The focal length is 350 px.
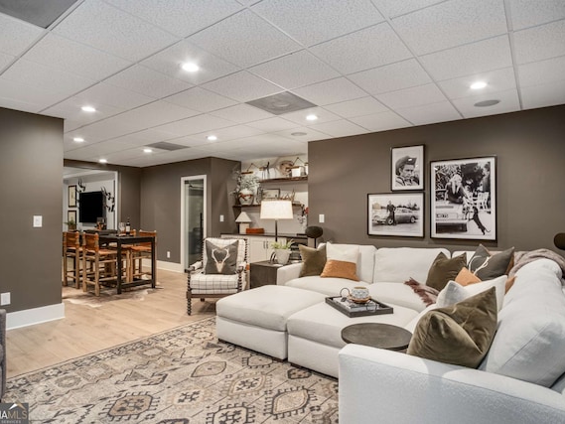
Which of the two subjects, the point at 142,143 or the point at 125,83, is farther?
the point at 142,143

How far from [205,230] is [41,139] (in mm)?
3474

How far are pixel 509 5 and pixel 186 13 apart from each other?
181 centimetres

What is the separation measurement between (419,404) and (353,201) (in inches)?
150

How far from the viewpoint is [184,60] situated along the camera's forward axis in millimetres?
2638

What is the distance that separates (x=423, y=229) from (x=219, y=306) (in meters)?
2.74

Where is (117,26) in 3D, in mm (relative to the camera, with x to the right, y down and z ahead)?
(-1011, -1140, 2165)

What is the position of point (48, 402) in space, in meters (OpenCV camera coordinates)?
(-1.56, 1.27, 2.34)

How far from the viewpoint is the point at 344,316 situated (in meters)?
2.79

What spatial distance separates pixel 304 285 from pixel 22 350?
280 centimetres

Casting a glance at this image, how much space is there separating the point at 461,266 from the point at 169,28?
10.7ft

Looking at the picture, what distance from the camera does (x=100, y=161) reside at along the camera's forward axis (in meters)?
7.45

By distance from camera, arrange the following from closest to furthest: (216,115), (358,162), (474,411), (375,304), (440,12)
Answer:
1. (474,411)
2. (440,12)
3. (375,304)
4. (216,115)
5. (358,162)

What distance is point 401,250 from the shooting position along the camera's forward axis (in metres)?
4.23

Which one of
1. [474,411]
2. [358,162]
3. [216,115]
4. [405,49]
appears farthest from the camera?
[358,162]

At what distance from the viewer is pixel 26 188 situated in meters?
4.04

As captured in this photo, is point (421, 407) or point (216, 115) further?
point (216, 115)

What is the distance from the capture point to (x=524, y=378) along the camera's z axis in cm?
135

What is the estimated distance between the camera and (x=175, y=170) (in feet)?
25.2

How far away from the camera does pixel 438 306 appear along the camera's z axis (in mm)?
1956

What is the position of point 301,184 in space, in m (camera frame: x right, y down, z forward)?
(0.35, -0.51, 6.46)

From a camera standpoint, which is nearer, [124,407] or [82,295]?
[124,407]

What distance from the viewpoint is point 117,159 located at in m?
7.20
